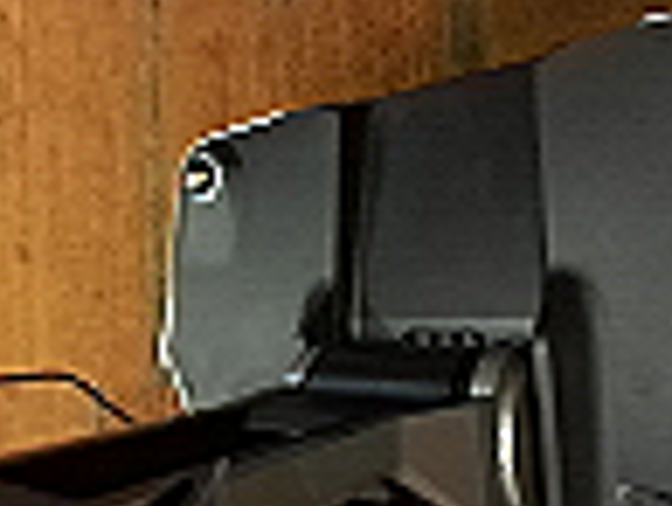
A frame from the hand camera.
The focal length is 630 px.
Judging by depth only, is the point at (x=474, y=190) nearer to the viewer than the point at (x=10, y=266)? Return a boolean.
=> True
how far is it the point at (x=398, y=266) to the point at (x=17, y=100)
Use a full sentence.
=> The point at (x=398, y=266) and the point at (x=17, y=100) are 123.1 centimetres apart.
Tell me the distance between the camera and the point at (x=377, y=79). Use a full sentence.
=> The point at (x=377, y=79) lies at roughly 89.9 centimetres from the camera.
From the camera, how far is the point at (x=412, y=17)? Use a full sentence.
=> The estimated depth of the point at (x=412, y=17) from the camera is 87.3 centimetres.
